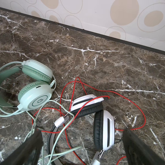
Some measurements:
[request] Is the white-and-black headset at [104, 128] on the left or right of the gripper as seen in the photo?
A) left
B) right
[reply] B
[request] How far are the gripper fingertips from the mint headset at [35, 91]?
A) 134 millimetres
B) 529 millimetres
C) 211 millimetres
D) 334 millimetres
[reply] C
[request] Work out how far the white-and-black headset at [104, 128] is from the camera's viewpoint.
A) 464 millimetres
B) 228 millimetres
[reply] B
